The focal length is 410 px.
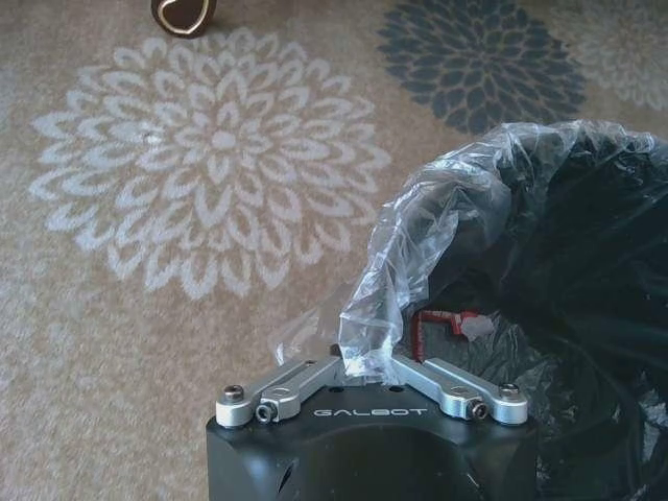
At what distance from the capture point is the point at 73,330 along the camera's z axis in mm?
419

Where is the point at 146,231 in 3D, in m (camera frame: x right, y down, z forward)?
(-0.220, -0.029, 0.477)

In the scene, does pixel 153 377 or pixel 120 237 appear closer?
pixel 153 377

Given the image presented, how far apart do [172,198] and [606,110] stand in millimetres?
721

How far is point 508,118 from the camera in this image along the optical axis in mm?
656

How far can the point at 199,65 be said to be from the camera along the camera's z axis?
597 millimetres

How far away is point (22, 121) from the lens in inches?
20.06

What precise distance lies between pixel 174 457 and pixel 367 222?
1.108ft

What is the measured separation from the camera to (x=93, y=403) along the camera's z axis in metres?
0.394

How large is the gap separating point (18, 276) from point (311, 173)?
1.152 feet

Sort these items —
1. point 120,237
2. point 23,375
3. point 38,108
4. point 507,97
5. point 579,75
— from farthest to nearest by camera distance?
1. point 579,75
2. point 507,97
3. point 38,108
4. point 120,237
5. point 23,375

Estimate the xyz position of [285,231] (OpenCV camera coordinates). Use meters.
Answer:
(-0.062, -0.031, 0.507)

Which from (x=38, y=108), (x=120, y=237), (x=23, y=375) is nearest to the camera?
(x=23, y=375)

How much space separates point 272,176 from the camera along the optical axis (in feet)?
1.760

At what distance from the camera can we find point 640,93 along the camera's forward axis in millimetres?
737

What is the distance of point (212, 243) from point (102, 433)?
22.1 cm

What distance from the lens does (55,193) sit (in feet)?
1.567

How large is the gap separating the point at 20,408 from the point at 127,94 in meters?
0.401

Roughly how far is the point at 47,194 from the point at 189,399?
294 mm

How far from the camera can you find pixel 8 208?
1.511 ft

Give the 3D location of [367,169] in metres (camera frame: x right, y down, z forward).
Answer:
(0.044, -0.119, 0.567)

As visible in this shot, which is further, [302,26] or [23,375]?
[302,26]

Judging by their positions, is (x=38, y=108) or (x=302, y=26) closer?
(x=38, y=108)
